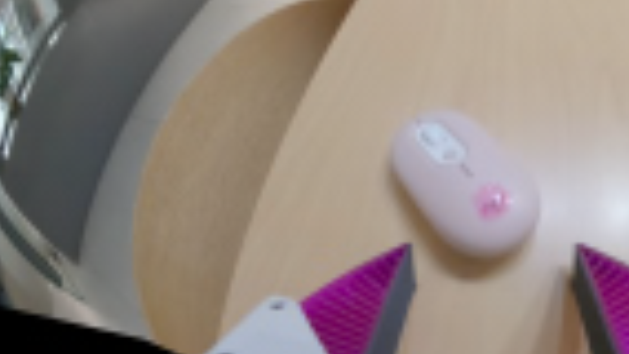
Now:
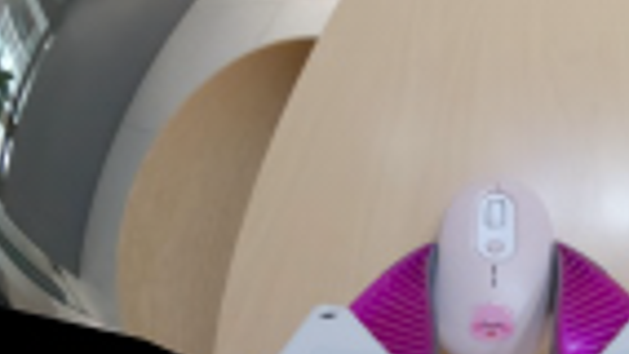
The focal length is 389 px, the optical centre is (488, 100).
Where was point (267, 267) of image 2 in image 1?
[316, 157]
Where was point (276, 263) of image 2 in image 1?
[326, 152]
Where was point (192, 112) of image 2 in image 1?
[236, 54]
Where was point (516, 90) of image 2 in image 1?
[539, 20]
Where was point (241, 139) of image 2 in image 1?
[278, 85]
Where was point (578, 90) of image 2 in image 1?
[591, 22]
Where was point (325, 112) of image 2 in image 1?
[375, 37]
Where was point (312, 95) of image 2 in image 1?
[362, 25]
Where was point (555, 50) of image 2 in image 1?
out of view
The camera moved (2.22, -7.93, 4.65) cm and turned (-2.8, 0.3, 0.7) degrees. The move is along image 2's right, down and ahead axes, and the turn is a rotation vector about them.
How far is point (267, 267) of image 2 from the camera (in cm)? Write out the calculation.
Same point in image 1: (316, 157)
Lens distortion: too large to triangulate
Depth by eye ≈ 20.3 cm
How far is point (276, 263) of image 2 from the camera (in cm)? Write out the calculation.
Same point in image 1: (326, 152)
Lens distortion: too large to triangulate
Depth by eye ≈ 20.5 cm
